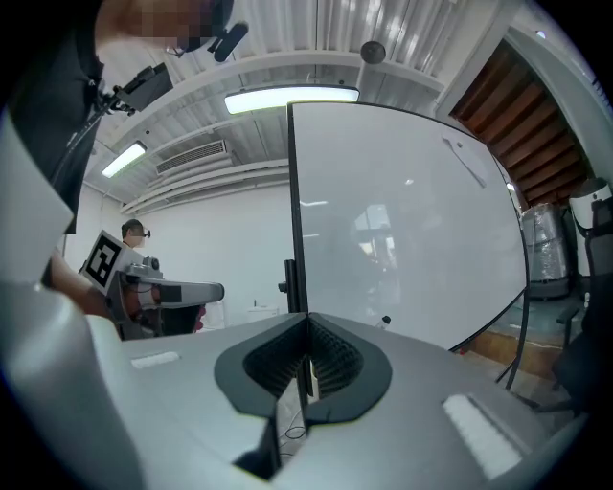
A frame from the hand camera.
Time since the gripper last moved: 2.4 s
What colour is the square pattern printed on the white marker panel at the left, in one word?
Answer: Black
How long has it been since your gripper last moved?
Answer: It has been 2.4 s since my gripper last moved.
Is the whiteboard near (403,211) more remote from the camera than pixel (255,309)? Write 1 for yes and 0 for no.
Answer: 0
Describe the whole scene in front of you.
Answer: Your gripper's dark jaws are at the bottom of a fisheye view, with a big whiteboard standing behind them. On the left, a person in dark clothing is close by, and another person wearing a cap is farther back near a device with a black-and-white marker. Overhead there is a corrugated ceiling with bright rectangular lights.
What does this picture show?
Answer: It shows a wide-angle view past a gripper into a white-walled room with a big whiteboard and people nearby.
